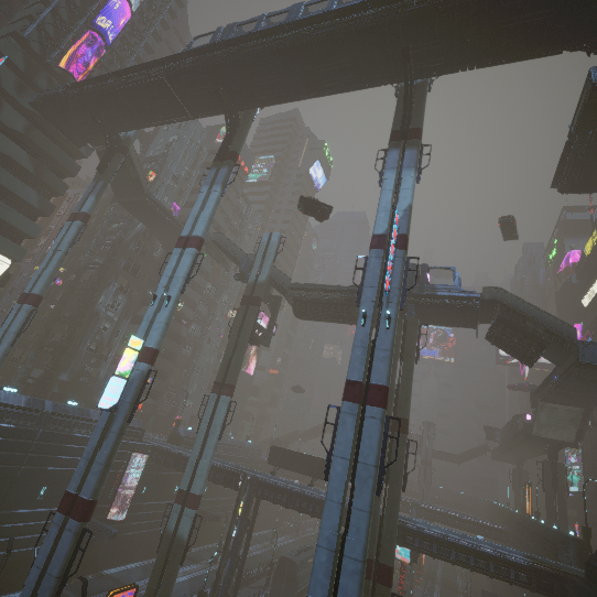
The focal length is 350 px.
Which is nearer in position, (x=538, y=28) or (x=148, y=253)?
(x=538, y=28)

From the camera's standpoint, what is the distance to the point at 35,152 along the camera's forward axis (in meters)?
39.5

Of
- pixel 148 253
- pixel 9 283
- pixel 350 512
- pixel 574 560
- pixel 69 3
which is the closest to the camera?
pixel 350 512

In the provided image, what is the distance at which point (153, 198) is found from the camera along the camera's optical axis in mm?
44370

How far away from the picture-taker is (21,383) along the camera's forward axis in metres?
44.1

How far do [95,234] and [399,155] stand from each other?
161 feet

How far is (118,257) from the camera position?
49791 mm

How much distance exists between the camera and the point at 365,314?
1932 centimetres

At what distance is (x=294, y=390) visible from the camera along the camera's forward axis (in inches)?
2740

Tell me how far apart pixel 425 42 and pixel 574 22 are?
8.25 meters

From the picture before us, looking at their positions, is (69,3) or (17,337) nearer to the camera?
(17,337)

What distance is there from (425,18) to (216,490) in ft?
196

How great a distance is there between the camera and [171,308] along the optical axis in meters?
25.1

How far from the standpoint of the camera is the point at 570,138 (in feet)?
88.8

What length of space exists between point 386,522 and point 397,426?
239 inches

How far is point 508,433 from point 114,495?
58512 mm

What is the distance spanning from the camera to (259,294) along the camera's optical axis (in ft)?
119

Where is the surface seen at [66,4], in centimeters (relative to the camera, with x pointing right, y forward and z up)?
(-2663, 3966, 3383)

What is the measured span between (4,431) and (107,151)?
27.6 meters

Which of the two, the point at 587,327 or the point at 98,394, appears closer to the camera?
the point at 98,394

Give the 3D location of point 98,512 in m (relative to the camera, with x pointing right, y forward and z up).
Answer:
(-19.56, 35.75, -20.90)

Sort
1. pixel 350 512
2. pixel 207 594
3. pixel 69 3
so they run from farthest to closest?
pixel 69 3
pixel 207 594
pixel 350 512

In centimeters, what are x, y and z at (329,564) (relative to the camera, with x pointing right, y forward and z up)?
(133, 1517, -1108)
